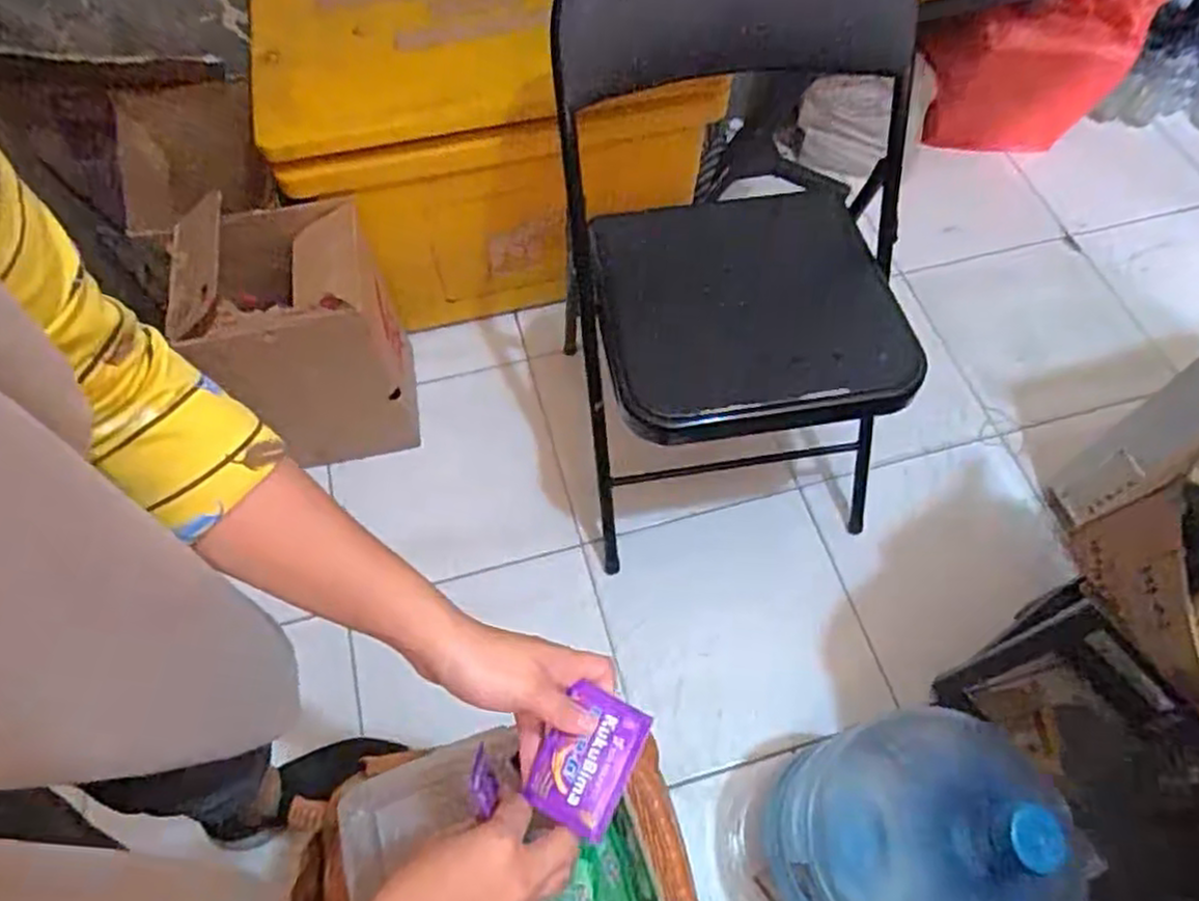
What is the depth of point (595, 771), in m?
0.446
